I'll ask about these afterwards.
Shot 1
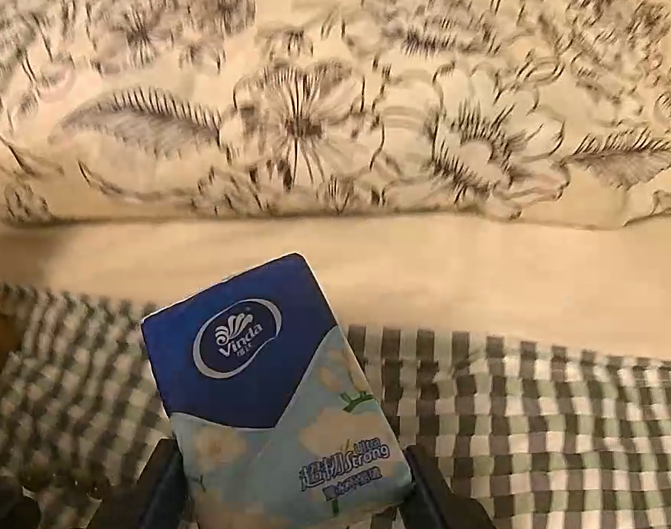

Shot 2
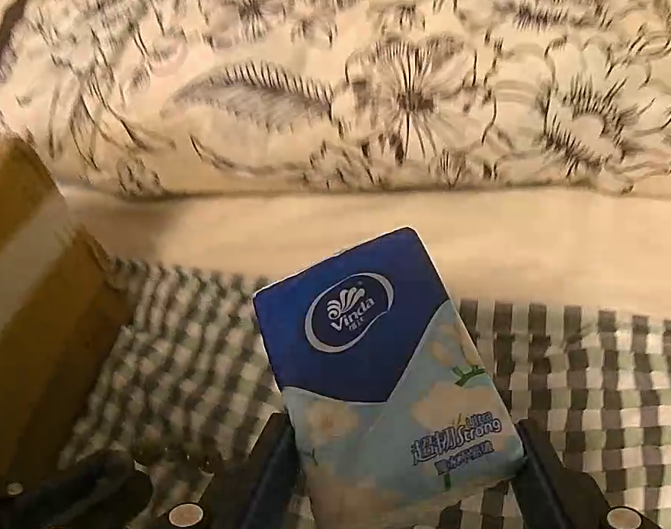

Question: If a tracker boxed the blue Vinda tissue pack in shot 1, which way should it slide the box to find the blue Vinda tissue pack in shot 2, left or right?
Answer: right

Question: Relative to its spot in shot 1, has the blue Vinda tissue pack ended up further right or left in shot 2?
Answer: right

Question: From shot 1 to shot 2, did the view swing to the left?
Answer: yes

